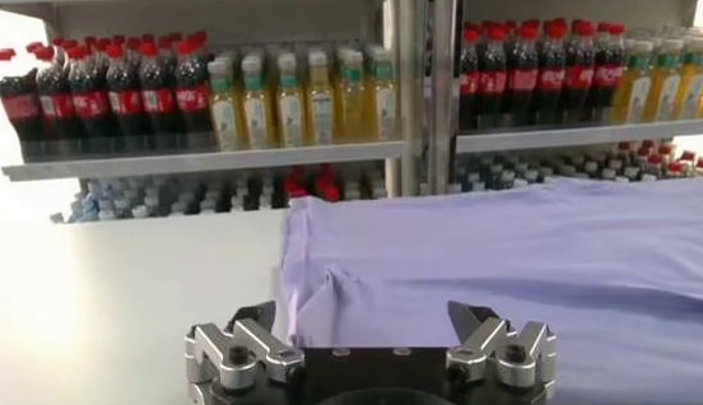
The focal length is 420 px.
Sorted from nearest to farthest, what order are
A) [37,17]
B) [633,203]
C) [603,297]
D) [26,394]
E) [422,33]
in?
[26,394] → [603,297] → [633,203] → [422,33] → [37,17]

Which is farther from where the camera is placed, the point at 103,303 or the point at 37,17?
the point at 37,17

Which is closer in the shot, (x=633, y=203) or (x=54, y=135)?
(x=633, y=203)

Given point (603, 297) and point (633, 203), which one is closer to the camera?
point (603, 297)

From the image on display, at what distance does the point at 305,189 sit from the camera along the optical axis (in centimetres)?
106.1

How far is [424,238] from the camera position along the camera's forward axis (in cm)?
38.1

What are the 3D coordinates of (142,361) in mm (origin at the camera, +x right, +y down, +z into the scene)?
(-126, 95, 245)

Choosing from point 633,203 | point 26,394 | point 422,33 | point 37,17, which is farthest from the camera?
point 37,17

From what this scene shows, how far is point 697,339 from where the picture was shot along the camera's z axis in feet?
0.839

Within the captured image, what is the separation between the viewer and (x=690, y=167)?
1.125m

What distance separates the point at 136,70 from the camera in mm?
877

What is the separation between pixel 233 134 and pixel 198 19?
453 millimetres

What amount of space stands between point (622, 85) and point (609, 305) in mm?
962

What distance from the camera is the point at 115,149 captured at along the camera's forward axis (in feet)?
3.011

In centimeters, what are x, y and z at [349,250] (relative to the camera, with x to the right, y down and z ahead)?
(-0.2, 4.1, 36.4)

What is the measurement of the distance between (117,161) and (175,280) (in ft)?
2.313

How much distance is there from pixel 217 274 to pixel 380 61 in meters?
0.726

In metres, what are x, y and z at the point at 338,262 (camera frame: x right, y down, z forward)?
(-0.011, 0.049, 0.344)

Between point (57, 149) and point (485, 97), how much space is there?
975 mm

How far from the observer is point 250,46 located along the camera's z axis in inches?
46.26

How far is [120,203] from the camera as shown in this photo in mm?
1016

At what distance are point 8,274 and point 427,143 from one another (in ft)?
2.426

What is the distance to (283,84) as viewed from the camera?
92.1cm
